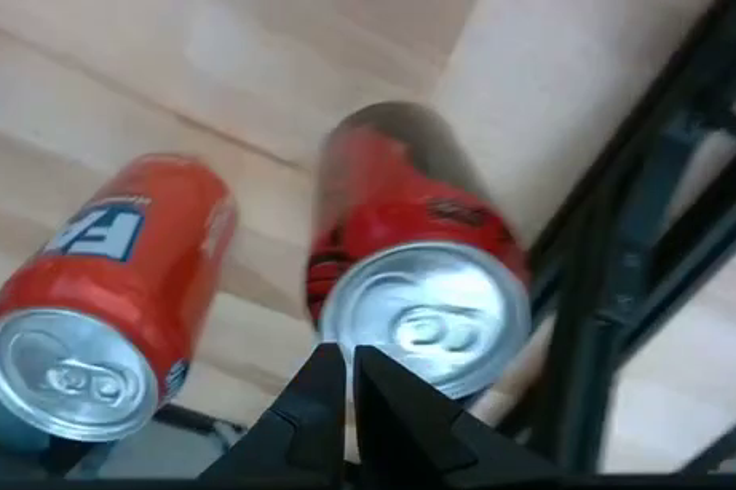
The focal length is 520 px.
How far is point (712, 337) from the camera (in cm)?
27.2
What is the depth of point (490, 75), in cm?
21.6
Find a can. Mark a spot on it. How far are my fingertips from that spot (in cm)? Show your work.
Where the fingertips would meet: at (358, 371), depth ≈ 10.9 cm
Can: at (99, 312), depth ≈ 14.9 cm
Ahead = object depth − fingertip depth = 14.9 − 10.9 = 4.0 cm
Right of the fingertips ≈ -7.0 cm
Down from the fingertips ≈ -1.0 cm
Straight-line distance = √(ahead² + right² + down²) = √(4.0² + (-7.0)² + (-1.0)²) = 8.1 cm
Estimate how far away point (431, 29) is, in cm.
20.8
